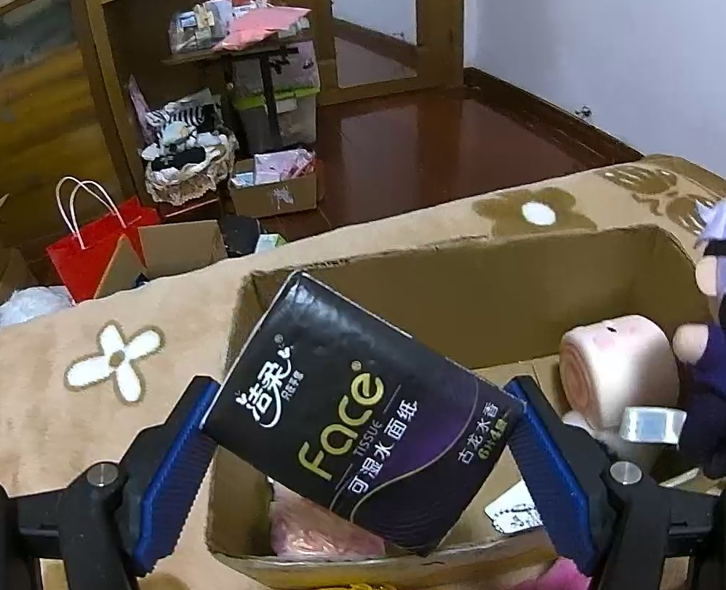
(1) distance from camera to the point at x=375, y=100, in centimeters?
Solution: 197.6 centimeters
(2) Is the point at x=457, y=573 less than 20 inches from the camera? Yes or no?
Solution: Yes
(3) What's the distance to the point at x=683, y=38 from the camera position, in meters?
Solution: 0.932 meters
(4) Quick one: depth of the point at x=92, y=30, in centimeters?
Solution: 83.3 centimeters
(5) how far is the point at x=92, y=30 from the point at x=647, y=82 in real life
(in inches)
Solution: 65.3 inches
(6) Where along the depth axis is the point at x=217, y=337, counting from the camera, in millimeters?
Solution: 341 millimeters
